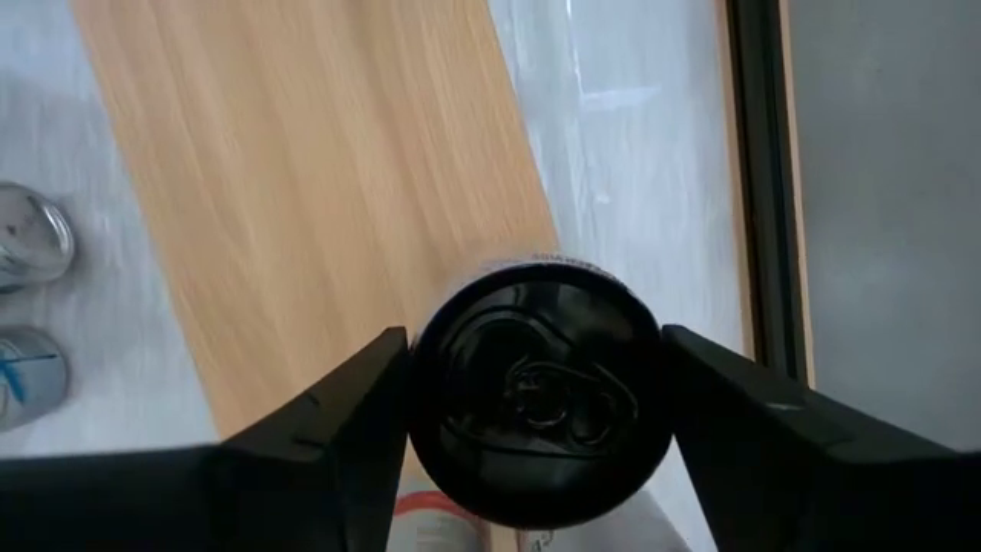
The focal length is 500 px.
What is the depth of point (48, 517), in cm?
3.7
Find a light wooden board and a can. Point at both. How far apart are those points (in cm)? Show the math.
Light wooden board: pixel (322, 140), depth ≈ 24.4 cm
Can: pixel (36, 230), depth ≈ 26.1 cm
Difference in the image plane ≈ 16.3 cm
Depth difference = 26.1 − 24.4 = 1.7 cm
Distance = √(difference in the image plane² + depth difference²) = √(16.3² + 1.7²) = 16.4 cm
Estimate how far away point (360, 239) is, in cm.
24.8
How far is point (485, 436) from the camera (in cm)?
9.8
